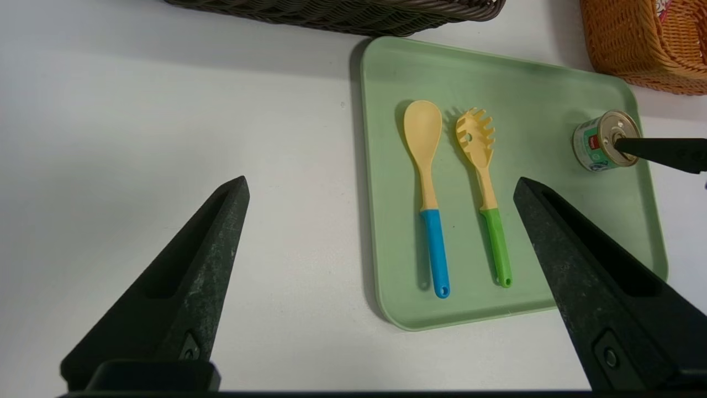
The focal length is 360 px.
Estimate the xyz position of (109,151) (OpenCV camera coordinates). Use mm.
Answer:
(-174, -32, 255)

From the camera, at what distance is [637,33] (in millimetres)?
386

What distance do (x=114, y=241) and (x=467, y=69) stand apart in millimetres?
357

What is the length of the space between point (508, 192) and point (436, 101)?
0.12 meters

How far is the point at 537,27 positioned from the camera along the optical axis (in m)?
0.43

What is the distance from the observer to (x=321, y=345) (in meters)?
0.28

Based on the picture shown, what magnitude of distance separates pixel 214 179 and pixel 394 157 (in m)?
0.16

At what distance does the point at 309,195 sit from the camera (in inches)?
11.75

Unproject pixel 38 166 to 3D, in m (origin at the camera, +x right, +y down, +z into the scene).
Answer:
(-0.212, -0.021, 0.240)

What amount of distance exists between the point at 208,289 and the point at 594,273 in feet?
0.30

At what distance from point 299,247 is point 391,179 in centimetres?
10.3

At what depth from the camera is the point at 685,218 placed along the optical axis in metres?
0.46

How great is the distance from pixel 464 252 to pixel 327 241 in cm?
13.5

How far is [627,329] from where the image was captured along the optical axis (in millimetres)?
71

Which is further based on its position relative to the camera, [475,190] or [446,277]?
[475,190]

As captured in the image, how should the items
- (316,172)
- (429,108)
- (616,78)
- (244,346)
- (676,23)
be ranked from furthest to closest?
(676,23), (616,78), (429,108), (316,172), (244,346)

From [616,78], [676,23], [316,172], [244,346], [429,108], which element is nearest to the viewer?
[244,346]

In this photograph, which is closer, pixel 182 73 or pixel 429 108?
pixel 182 73

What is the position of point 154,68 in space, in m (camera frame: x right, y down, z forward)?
(-0.152, -0.099, 0.274)

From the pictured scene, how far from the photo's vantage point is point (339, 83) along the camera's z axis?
1.066 feet

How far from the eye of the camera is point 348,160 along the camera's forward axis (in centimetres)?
31.5

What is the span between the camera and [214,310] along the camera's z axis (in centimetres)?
9.0

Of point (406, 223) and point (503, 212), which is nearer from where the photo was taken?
point (406, 223)
